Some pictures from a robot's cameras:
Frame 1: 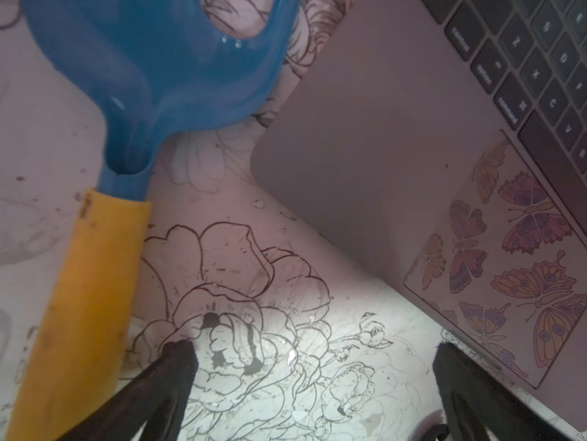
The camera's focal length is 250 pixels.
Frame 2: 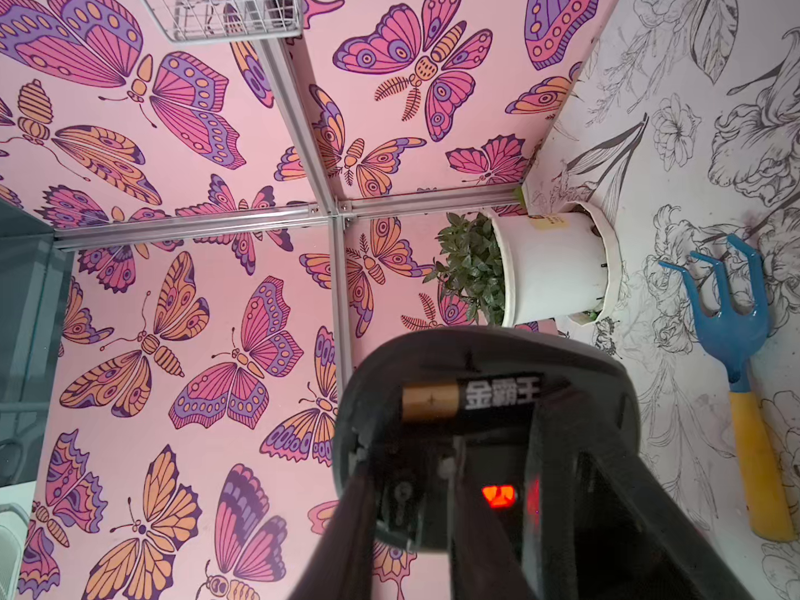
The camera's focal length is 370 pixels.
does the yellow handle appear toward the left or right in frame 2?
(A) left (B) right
(B) right
